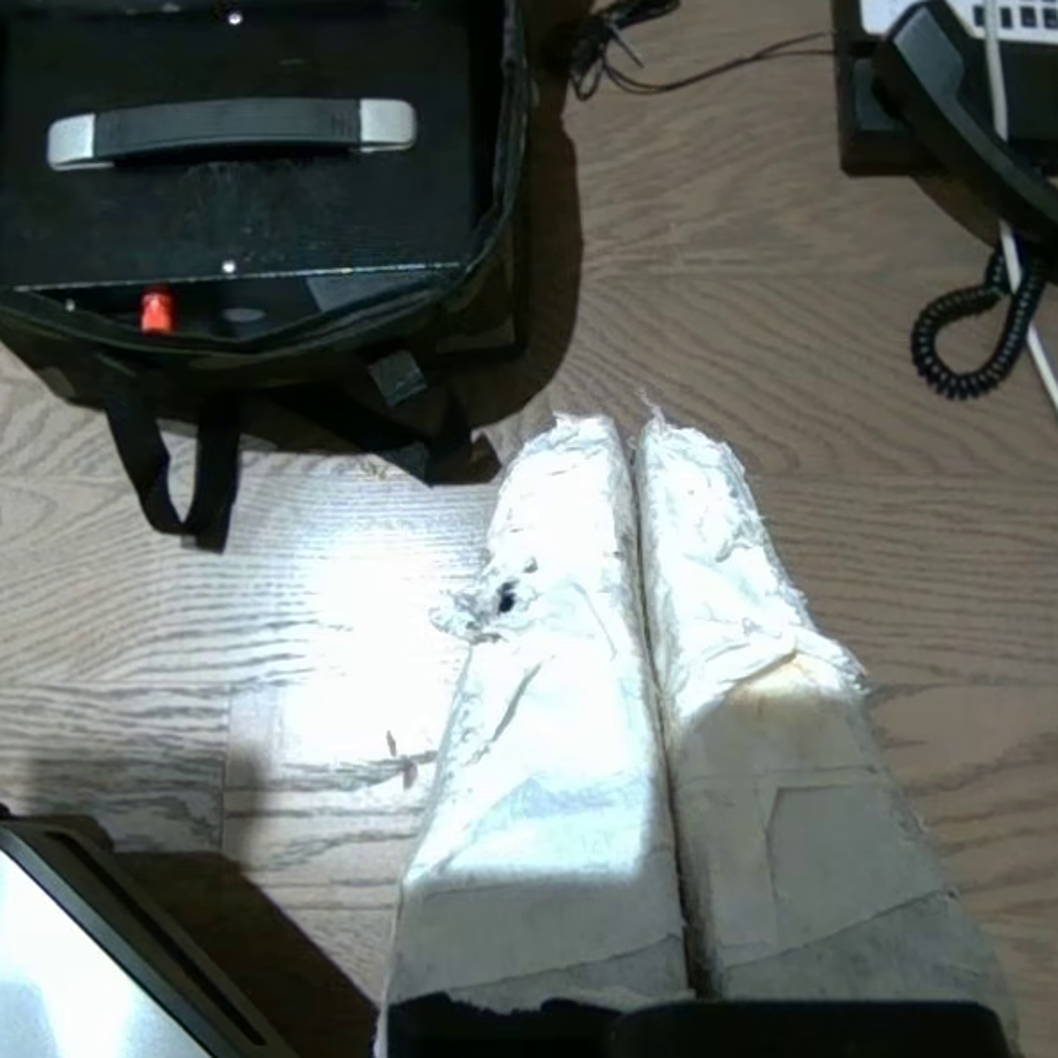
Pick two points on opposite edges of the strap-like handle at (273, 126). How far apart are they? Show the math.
Physical span ≈ 19.9 cm
Edges: (49, 139), (414, 118)
Apparent span = √((414 − 49)² + (139 − 118)²) = 366 px
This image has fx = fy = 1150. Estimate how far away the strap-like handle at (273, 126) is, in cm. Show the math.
Distance from the camera = focal length × physical span ÷ apparent span = 1150 × 19.9 ÷ 366 = 62.5 cm
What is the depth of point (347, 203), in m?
0.615
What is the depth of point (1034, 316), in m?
0.743
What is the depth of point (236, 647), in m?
0.714
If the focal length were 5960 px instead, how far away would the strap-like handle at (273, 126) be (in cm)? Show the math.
Distance from the camera = focal length × physical span ÷ apparent span = 5960 × 19.9 ÷ 366 = 324.1 cm
